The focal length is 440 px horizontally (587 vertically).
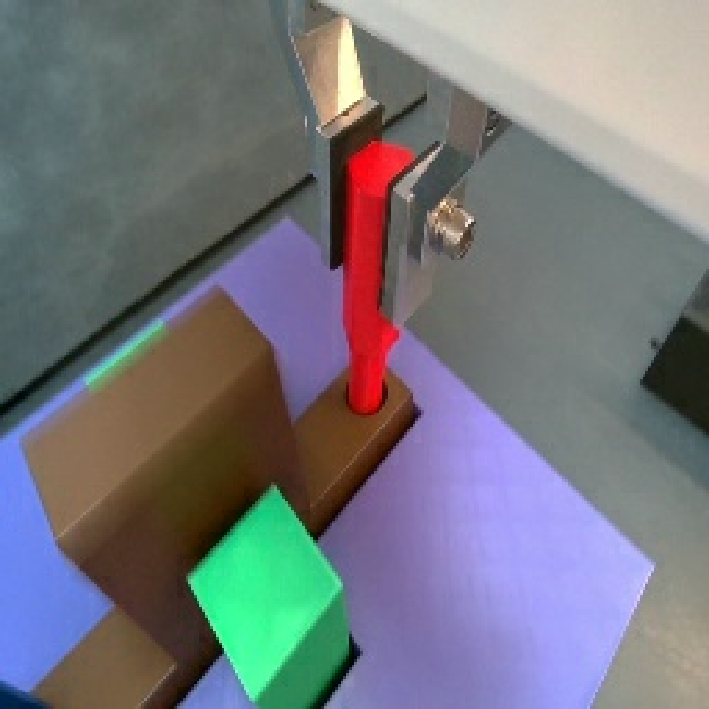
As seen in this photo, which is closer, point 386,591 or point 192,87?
point 386,591

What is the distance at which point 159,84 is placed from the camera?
315mm

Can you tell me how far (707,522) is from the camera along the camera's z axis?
8.85 inches

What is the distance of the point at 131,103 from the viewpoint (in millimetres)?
307

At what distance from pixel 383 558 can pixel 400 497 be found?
21mm

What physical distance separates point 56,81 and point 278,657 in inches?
12.46

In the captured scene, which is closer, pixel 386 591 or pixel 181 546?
pixel 181 546

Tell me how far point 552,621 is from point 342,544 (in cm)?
7.9

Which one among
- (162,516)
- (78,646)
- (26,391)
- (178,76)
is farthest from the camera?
(178,76)

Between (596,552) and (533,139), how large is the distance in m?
0.328

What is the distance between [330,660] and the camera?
137 millimetres

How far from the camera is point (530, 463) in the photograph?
0.185m

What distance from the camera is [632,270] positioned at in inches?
12.46

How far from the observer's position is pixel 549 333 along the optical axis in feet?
0.951

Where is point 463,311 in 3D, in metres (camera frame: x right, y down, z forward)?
(0.082, -0.024, 0.302)

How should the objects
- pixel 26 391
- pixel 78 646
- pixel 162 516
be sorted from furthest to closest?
pixel 26 391 > pixel 78 646 > pixel 162 516

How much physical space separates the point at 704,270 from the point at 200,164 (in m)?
0.379

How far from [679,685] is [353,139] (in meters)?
0.223

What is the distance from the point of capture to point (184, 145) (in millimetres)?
325

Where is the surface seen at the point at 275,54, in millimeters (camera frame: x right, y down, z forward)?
(-59, -190, 359)

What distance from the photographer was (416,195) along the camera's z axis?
0.367 ft

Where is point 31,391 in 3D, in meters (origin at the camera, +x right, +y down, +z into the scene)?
(-0.207, 0.017, 0.283)

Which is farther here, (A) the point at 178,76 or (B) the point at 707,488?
(A) the point at 178,76
